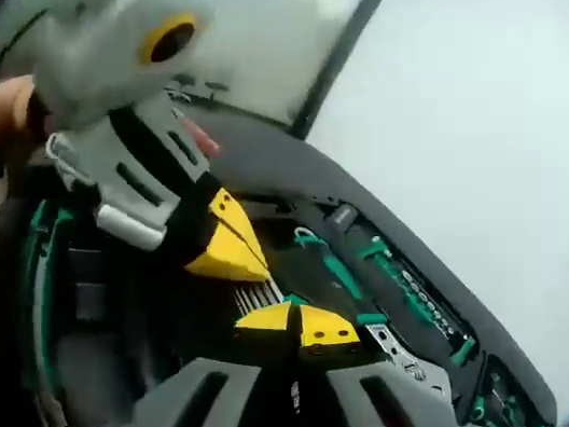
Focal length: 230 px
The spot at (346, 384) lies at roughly 1.9 in from the camera.
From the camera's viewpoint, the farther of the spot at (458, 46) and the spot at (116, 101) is the spot at (458, 46).
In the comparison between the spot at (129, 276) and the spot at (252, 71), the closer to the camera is the spot at (129, 276).
